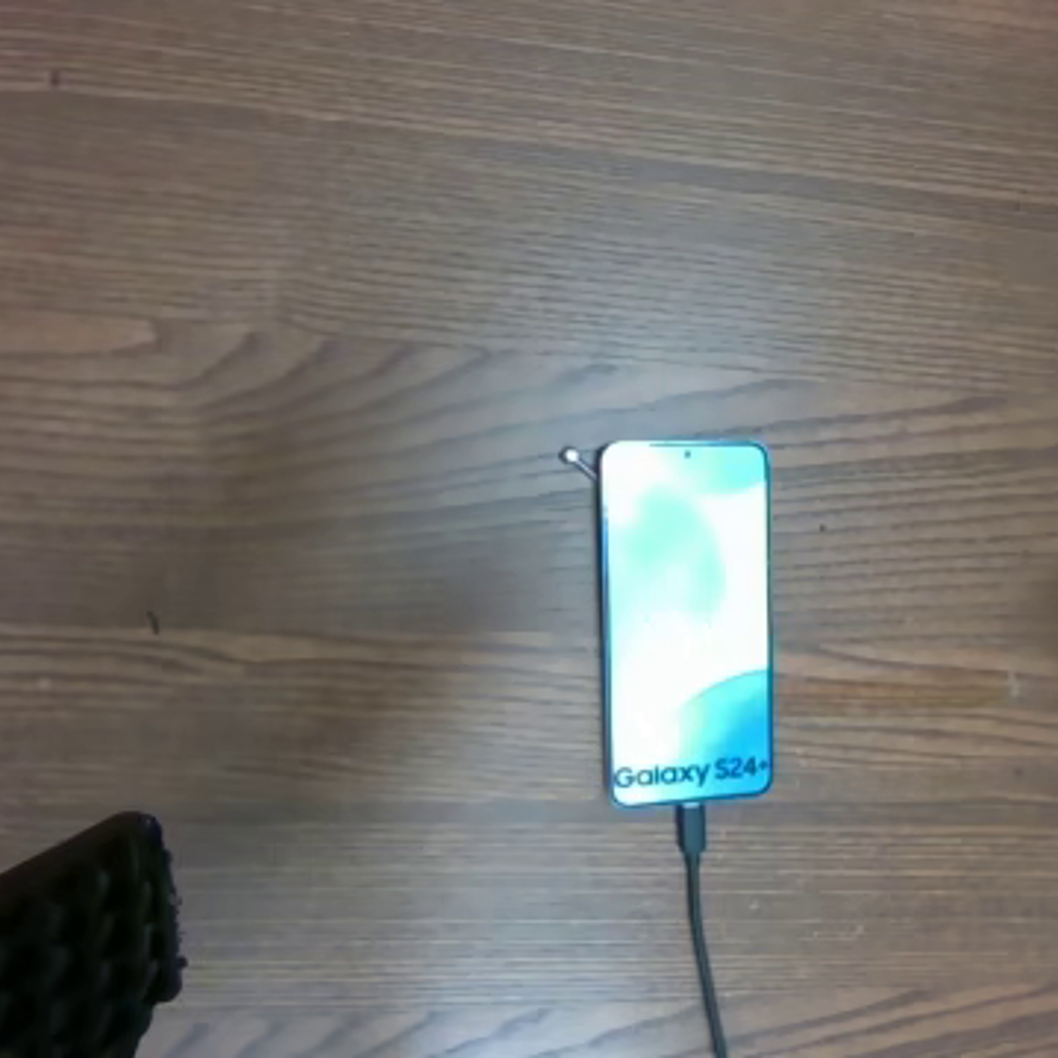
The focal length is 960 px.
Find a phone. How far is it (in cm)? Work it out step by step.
Position in the image: (689, 618)
Edges: (682, 441), (689, 799)
Size in the image = sqrt((689 - 682)^2 + (799 - 441)^2) = 358 px
Real size: about 15.6 cm
Distance from the camera = focal length * real size / size in the image = 960 * 15.6 / 358 = 41.8 cm
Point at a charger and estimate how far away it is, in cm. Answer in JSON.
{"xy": [700, 956], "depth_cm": 43.0}
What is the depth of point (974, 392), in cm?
45.1
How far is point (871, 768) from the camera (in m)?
0.445
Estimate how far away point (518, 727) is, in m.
0.412
